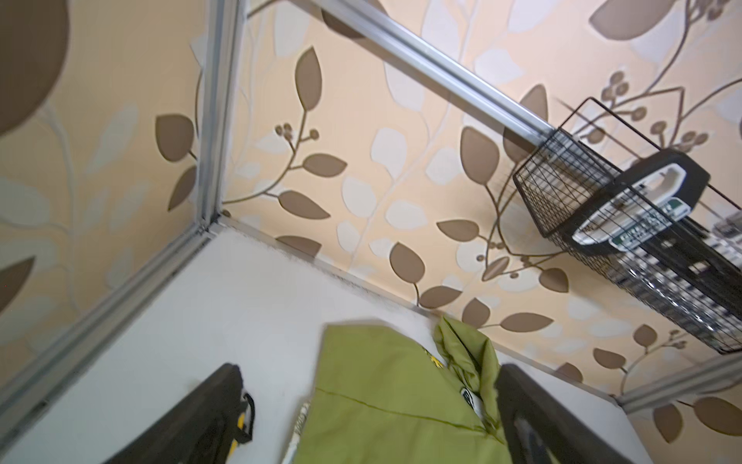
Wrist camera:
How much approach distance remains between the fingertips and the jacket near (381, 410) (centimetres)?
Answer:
I'd say 17.9 cm.
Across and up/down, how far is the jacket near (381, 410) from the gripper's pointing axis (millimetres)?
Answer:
Move 20 mm to the right and 321 mm down.
